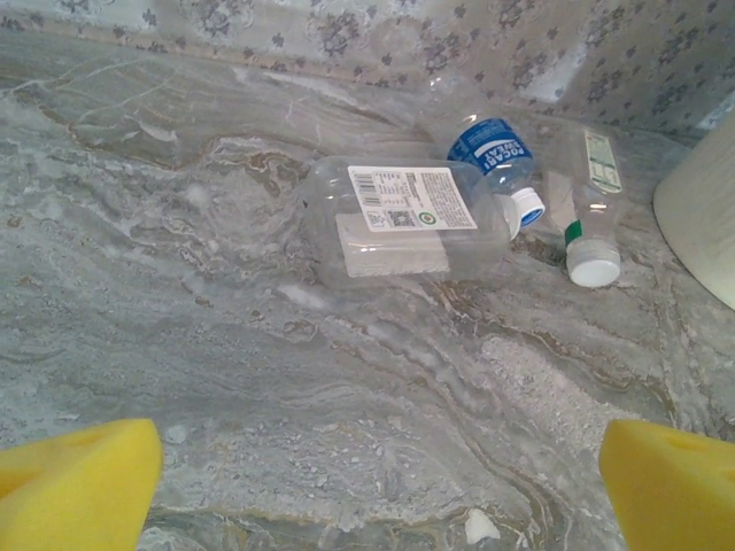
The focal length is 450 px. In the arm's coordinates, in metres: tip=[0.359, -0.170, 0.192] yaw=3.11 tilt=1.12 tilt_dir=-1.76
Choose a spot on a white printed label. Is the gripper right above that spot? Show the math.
White printed label: pixel (402, 200)
Spot straight below the gripper: (275, 543)
Error right in the picture: about 0.054 m
Error up in the picture: about 0.206 m
Picture right, in the arm's axes = (cos(yaw), sin(yaw)) = (cos(3.11), sin(3.11)) = (-1.000, 0.032)
Picture up, in the arm's axes = (-sin(yaw), cos(yaw)) = (-0.032, -1.000)
Move = error right * picture right + error up * picture up = 0.054 * (-1.000, 0.032) + 0.206 * (-0.032, -1.000) = (-0.061, -0.204) m
Target = tip + move = (0.359, -0.170) + (-0.061, -0.204) = (0.298, -0.374) m
Length of the move = sqrt((-0.061)^2 + (-0.204)^2) = 0.213 m
Lined up (within 0.02 m)? 0.213 >= 0.02, so no
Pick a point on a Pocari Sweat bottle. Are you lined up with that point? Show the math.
Pocari Sweat bottle: pixel (457, 117)
Spot straight below the gripper: (275, 543)
Error right in the picture: about 0.108 m
Error up in the picture: about 0.325 m
Picture right, in the arm's axes = (cos(yaw), sin(yaw)) = (cos(3.11), sin(3.11)) = (-1.000, 0.032)
Picture up, in the arm's axes = (-sin(yaw), cos(yaw)) = (-0.032, -1.000)
Move = error right * picture right + error up * picture up = 0.108 * (-1.000, 0.032) + 0.325 * (-0.032, -1.000) = (-0.118, -0.322) m
Target = tip + move = (0.359, -0.170) + (-0.118, -0.322) = (0.241, -0.492) m
Length of the move = sqrt((-0.118)^2 + (-0.322)^2) = 0.343 m
Lined up (within 0.02 m)? 0.343 >= 0.02, so no
